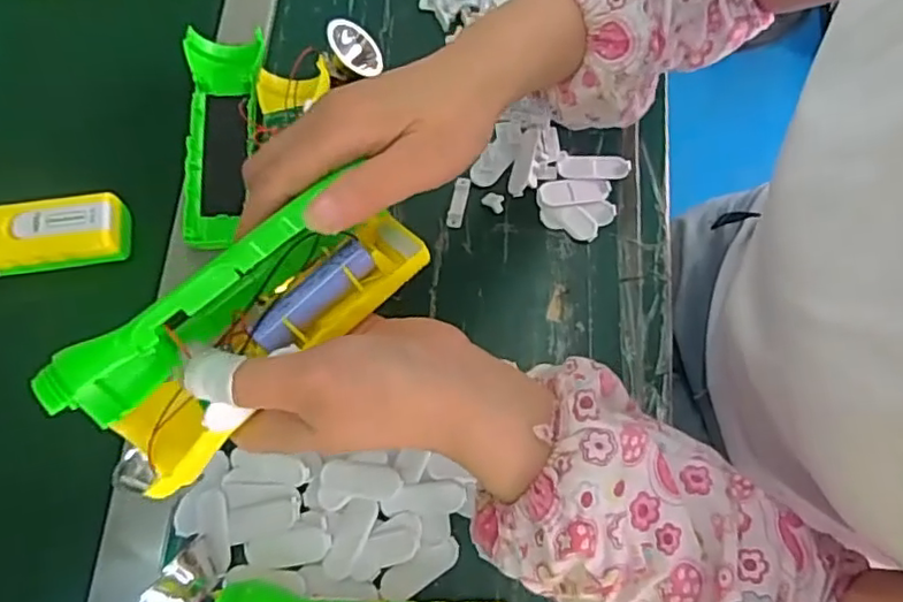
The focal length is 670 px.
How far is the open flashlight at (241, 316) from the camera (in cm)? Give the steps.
Edge pixels: (145, 494), (419, 238)
Physical size ≈ 17.3 cm
Size in the image = √((419 - 145)² + (494 - 238)²) = 375 px
Distance = focal length × physical size / size in the image = 670 × 17.3 / 375 = 30.9 cm
